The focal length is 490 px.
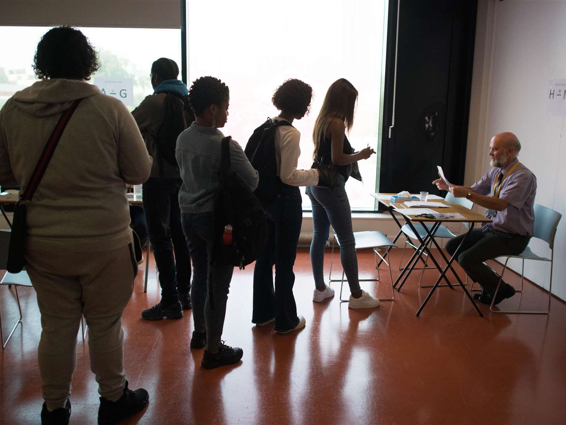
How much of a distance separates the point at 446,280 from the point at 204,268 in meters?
1.82

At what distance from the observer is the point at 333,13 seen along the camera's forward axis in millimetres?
4938

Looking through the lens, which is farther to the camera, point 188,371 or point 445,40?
point 445,40

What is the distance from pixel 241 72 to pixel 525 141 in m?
2.73

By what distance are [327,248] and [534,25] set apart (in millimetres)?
2722

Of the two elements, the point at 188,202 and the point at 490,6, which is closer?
the point at 188,202

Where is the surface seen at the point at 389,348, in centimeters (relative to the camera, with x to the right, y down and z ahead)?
(63, 80, 290)

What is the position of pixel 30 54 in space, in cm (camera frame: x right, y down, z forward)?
(-250, -157, 490)

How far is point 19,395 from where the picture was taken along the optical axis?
2329mm

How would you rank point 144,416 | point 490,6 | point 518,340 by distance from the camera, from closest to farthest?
1. point 144,416
2. point 518,340
3. point 490,6

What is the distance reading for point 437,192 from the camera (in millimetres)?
5255

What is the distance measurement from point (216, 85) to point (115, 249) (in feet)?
2.82

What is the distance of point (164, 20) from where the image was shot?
15.4ft

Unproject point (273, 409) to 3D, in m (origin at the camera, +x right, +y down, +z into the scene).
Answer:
(-0.04, 0.90, 2.27)

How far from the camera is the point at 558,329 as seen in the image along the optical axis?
3.25 m

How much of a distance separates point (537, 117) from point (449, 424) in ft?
9.40

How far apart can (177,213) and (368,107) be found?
2.78m

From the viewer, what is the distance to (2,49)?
4877 mm

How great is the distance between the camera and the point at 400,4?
4880 millimetres

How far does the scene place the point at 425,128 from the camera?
5111mm

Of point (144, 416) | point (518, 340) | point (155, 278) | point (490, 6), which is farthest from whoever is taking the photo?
point (490, 6)

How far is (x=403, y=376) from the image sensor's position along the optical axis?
8.45ft

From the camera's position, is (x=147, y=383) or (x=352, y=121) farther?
(x=352, y=121)
